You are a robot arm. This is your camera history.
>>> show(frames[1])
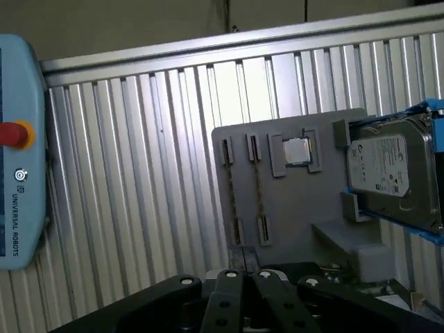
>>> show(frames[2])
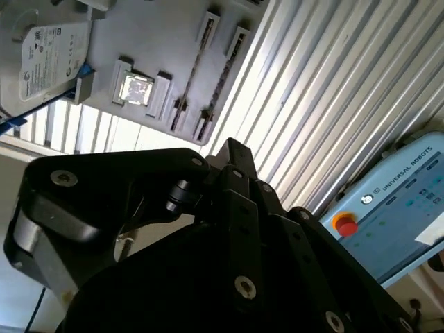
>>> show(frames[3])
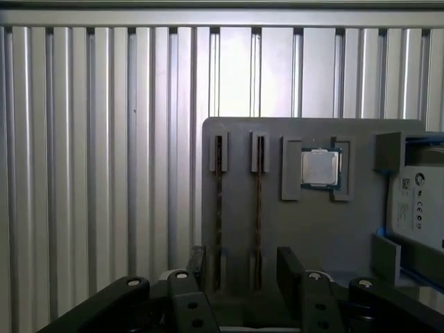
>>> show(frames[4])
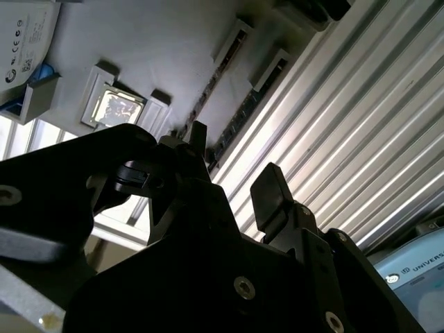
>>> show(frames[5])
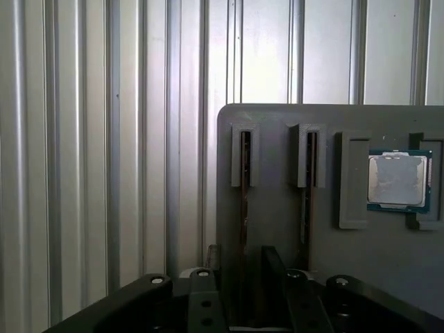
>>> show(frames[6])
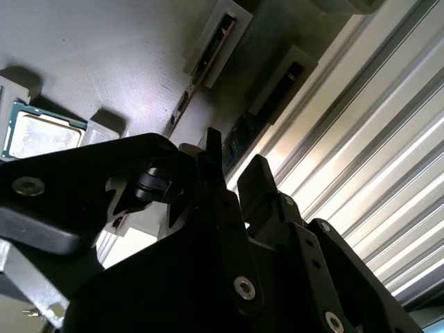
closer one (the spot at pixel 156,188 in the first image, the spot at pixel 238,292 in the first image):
the spot at pixel 238,292 in the first image
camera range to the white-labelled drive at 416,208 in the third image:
8.3 in
